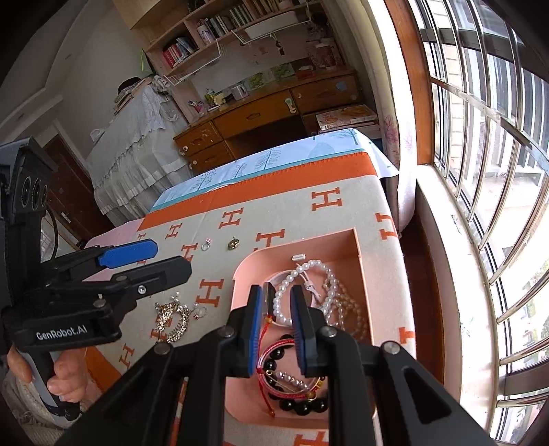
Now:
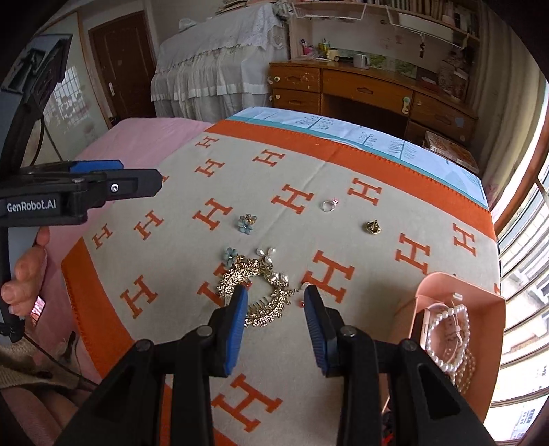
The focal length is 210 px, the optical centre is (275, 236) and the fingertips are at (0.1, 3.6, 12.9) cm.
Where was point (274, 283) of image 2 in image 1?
[180, 312]
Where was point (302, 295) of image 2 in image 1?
[195, 312]
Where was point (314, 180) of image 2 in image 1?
[198, 231]
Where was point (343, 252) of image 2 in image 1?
[216, 272]
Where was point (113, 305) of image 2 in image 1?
[117, 368]
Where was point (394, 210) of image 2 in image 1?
[252, 219]
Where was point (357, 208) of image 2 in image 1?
[225, 235]
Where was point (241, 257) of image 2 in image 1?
[163, 305]
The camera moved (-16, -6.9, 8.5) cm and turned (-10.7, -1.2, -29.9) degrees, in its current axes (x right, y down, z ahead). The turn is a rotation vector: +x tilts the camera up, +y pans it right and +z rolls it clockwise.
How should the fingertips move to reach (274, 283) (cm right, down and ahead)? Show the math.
Match in image 1: (180, 312)
Lens distortion: too large to triangulate
Depth ≈ 20.6 cm
Right of the camera = (x - centre x) × depth / focal length = (274 - 275) × 20.6 / 210 = -0.1 cm
Down from the camera = (y - centre y) × depth / focal length = (283 - 236) × 20.6 / 210 = 4.6 cm
From the fingertips = (right, down, depth) - fingertips = (-0.1, 4.6, 20.6) - (0.1, 3.6, 12.9) = (-0.2, 1.0, 7.7) cm
Would the fingertips close on that exact spot? no
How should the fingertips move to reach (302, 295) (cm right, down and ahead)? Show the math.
Match in image 1: (195, 312)
Lens distortion: too large to triangulate
Depth ≈ 19.9 cm
Right of the camera ≈ 2.7 cm
Down from the camera ≈ 5.8 cm
From the fingertips = (right, down, depth) - fingertips = (2.7, 5.8, 19.9) - (0.1, 3.6, 12.9) = (2.6, 2.2, 7.0) cm
Would the fingertips close on that exact spot? no
